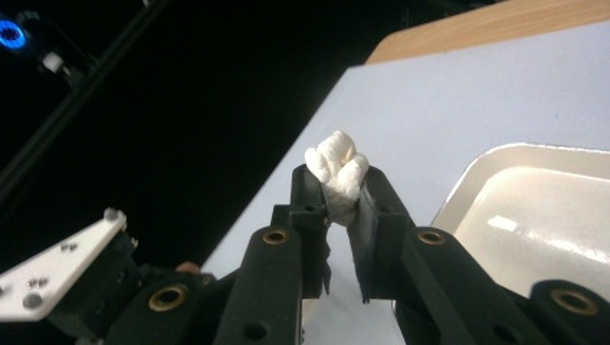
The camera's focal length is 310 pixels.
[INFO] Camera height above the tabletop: 210mm
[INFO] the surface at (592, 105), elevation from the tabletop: 0mm
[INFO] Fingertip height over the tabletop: 147mm
